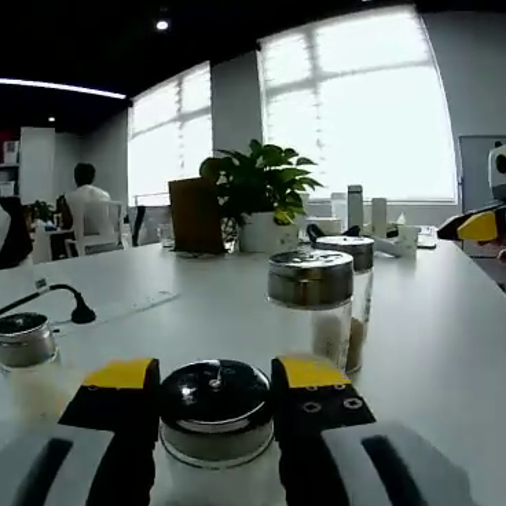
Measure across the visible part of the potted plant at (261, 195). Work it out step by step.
True size ≈ 31.3 cm
Edge pixels: (222, 216), (308, 172)
Size in the image = √((308 - 222)² + (216 - 172)²) = 97 px
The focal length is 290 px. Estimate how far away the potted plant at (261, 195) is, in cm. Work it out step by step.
Distance = focal length · true size / size in the image = 290 · 31.3 / 97 = 93.6 cm
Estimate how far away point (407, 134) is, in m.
1.865
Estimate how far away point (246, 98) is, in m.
2.732
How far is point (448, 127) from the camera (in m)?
1.616
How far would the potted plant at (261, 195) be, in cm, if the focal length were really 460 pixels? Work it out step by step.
Distance = focal length · true size / size in the image = 460 · 31.3 / 97 = 148.4 cm
